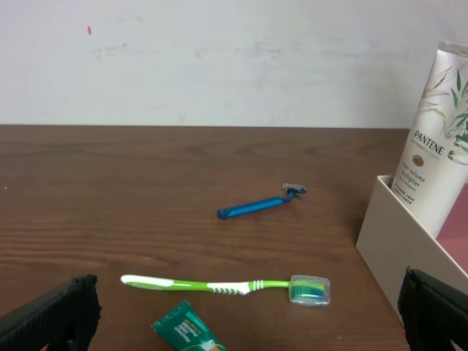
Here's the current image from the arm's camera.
Input: How far must the end effector move forward until its tips are level with the green tube? Reply in plain English.
Output: The gripper's remaining advance to be level with the green tube is 0.100 m.
Input: Gripper needs to face the green tube. What's the shift across and up/down? Reply in plain English.
Output: The sideways and vertical offset from the gripper's axis to the green tube is 0.049 m left and 0.145 m down.
